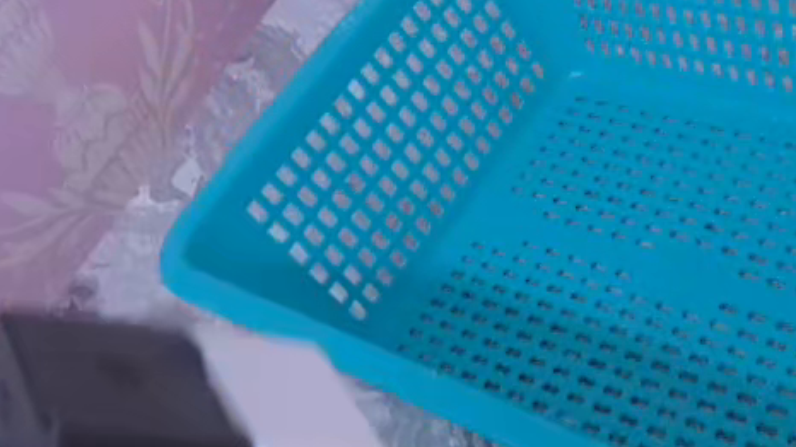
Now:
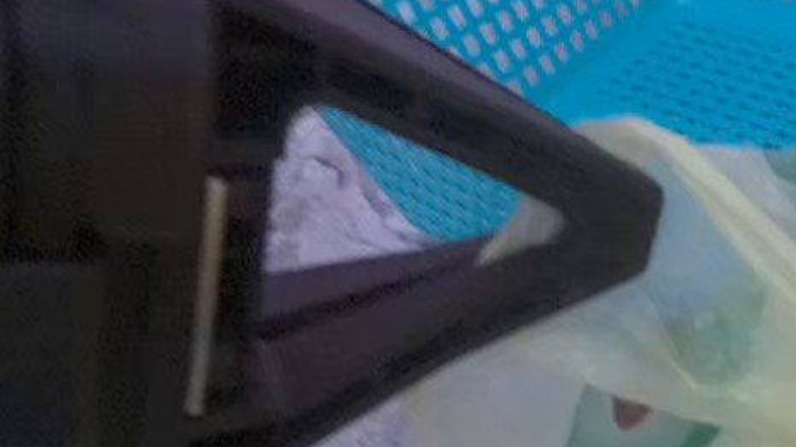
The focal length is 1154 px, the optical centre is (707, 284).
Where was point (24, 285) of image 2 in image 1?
moved
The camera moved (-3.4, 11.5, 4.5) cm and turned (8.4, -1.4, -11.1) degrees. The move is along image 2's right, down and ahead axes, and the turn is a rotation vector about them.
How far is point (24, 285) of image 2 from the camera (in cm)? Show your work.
Same point in image 1: it moved, so can't triangulate
Estimated depth ≈ 9.6 cm
